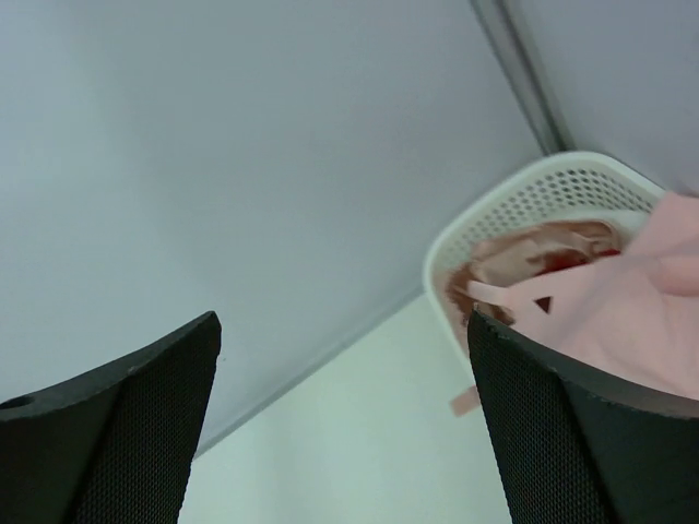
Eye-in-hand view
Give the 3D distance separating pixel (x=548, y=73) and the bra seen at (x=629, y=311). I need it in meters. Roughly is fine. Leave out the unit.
0.23
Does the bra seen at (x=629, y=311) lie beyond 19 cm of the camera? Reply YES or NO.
YES.
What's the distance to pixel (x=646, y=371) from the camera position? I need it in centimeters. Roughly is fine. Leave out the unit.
31
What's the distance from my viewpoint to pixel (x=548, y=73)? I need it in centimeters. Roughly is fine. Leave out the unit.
40
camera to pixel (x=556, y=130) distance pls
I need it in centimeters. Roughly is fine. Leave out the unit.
48
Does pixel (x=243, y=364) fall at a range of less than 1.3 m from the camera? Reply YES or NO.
YES.
